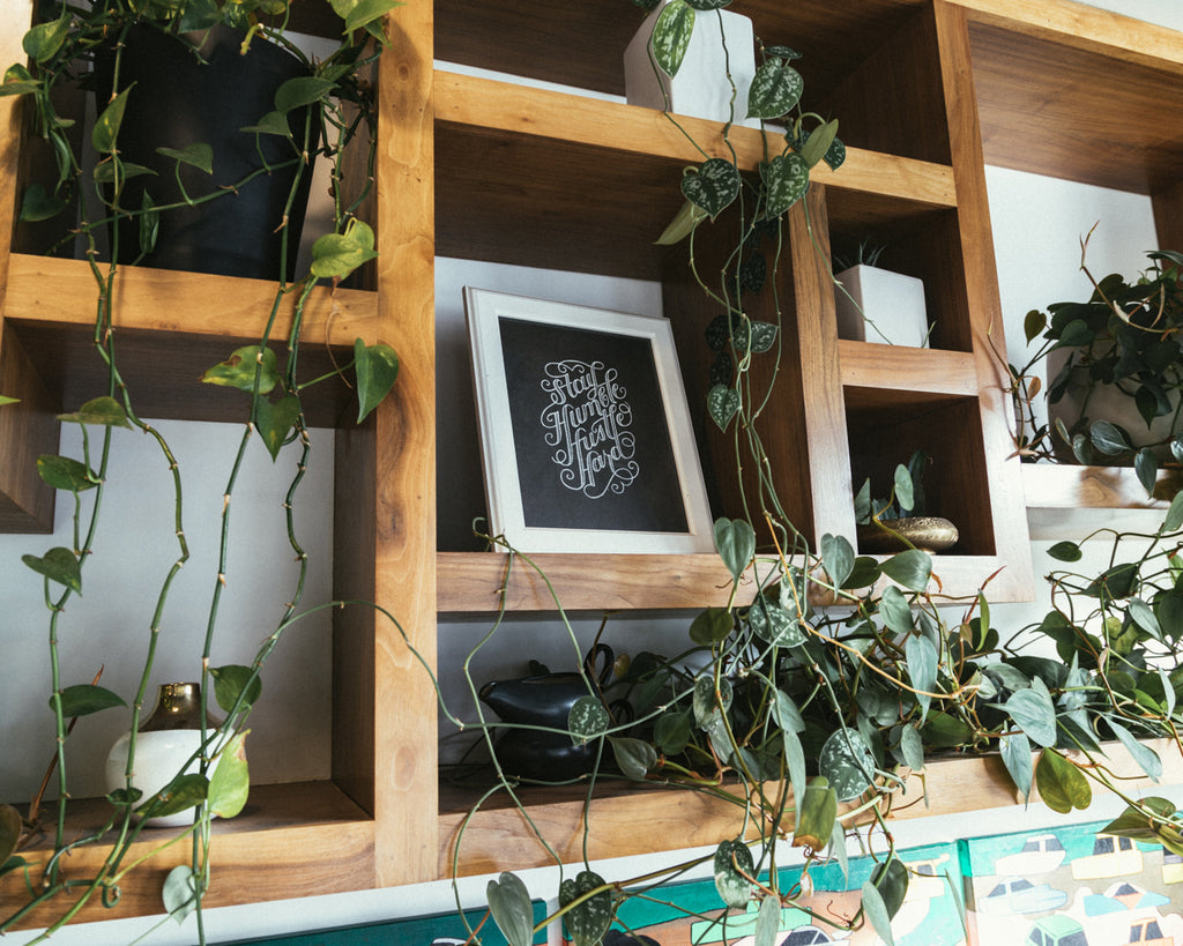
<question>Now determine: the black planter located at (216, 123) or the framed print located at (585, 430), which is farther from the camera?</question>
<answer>framed print</answer>
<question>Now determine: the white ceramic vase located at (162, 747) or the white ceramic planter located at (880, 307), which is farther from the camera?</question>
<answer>white ceramic planter</answer>
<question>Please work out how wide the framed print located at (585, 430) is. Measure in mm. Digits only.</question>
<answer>247</answer>
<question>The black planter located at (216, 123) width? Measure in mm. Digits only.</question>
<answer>220</answer>
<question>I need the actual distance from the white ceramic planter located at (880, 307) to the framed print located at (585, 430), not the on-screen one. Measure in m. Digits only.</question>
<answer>0.373</answer>
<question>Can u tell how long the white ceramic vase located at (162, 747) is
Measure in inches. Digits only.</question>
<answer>4.9</answer>
